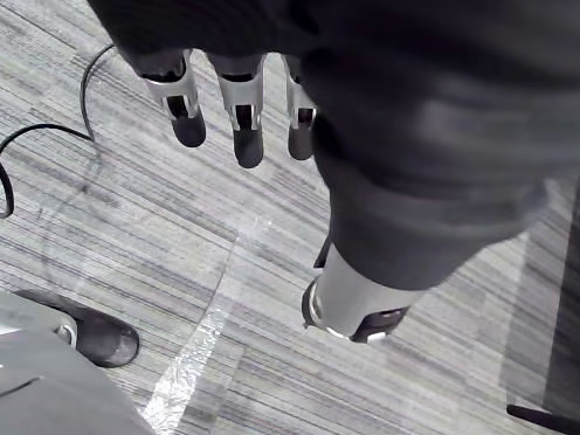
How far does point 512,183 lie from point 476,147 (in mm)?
13

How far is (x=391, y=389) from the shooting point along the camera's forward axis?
73.5cm

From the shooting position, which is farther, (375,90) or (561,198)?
(561,198)

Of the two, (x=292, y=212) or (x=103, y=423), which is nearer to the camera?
(x=103, y=423)

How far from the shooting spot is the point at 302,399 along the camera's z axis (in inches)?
26.35

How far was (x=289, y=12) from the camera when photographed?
0.206ft

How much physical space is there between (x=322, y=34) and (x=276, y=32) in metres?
0.013

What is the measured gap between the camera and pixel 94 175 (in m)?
0.585

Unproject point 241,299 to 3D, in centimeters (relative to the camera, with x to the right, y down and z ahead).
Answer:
(-8.9, 15.0, 65.0)

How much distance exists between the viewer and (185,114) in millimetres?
162

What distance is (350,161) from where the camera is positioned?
77 mm

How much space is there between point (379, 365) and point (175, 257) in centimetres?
46.1

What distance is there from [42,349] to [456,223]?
0.287 m

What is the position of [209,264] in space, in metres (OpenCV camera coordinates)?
(-0.144, 0.085, 0.636)

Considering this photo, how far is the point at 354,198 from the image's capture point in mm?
81

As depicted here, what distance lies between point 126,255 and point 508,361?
2.907 ft

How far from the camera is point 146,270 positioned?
59.5cm

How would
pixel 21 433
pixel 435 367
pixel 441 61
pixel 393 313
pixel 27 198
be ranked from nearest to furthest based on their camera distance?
pixel 441 61 < pixel 393 313 < pixel 21 433 < pixel 27 198 < pixel 435 367

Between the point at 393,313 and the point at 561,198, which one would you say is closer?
the point at 393,313

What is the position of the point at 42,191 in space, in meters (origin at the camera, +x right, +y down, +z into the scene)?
(-0.389, -0.042, 0.555)

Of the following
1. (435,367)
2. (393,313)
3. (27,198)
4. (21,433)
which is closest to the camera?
(393,313)

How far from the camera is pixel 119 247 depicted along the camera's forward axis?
0.584 metres

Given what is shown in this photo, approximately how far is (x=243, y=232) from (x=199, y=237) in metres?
0.083
